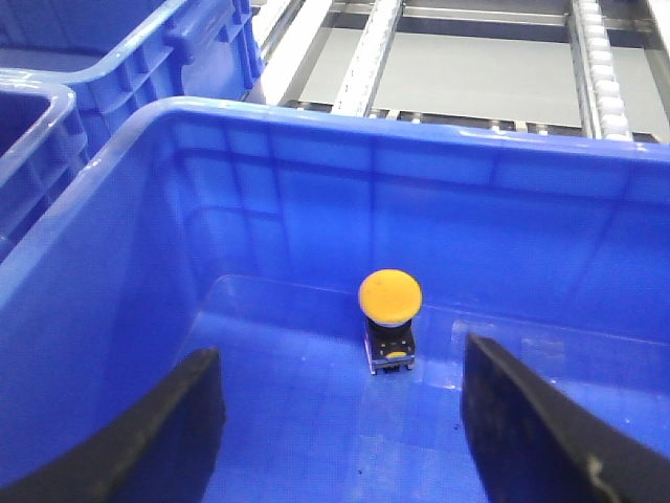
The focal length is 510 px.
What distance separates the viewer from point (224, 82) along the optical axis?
517 mm

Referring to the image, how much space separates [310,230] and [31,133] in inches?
6.69

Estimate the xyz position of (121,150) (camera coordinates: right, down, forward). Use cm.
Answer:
(-11.6, -4.8, 27.5)

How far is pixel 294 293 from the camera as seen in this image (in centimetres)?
39.3

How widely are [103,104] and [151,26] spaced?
0.073 meters

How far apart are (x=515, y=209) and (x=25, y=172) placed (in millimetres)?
268

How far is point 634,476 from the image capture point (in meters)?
0.065

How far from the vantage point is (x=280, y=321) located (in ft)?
1.240

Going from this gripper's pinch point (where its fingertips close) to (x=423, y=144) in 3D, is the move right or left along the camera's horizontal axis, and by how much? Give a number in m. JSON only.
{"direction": "right", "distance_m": 0.044}

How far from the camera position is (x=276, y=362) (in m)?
0.357

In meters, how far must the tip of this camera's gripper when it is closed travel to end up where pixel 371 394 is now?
0.233

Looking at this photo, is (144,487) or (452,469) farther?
(452,469)

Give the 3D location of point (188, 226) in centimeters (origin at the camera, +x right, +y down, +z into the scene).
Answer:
(-10.3, -0.9, 35.2)

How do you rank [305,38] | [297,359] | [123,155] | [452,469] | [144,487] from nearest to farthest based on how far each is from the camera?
[144,487]
[123,155]
[452,469]
[297,359]
[305,38]

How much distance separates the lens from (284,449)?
1.040 ft

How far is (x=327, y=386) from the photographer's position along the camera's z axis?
343 mm

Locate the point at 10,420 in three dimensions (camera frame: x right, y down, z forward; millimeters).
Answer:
(-140, 77, 221)

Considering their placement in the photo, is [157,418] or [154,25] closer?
[157,418]

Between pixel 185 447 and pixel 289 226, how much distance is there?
0.262m

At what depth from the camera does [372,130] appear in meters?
0.278

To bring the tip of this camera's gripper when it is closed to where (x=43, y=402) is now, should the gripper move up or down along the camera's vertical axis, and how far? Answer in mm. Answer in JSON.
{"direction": "down", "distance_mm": 43}

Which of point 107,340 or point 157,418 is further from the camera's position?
point 107,340

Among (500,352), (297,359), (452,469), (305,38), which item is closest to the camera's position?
(500,352)

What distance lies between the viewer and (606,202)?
0.278 metres

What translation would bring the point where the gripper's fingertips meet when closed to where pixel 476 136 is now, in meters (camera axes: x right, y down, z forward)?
(0.071, -0.086, 0.152)

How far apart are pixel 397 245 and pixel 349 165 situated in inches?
2.81

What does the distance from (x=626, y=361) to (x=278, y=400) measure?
23.3cm
